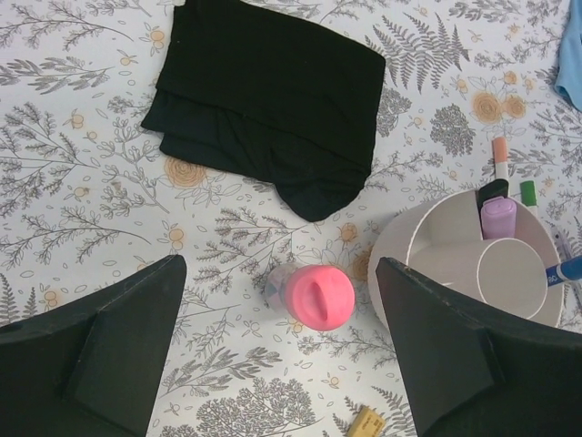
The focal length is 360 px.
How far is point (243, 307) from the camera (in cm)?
33.6
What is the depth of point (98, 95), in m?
0.336
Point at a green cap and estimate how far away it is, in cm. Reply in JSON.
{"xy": [528, 186], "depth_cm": 41.3}
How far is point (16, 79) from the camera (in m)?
0.323
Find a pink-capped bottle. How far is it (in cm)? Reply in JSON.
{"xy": [316, 293], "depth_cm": 22.0}
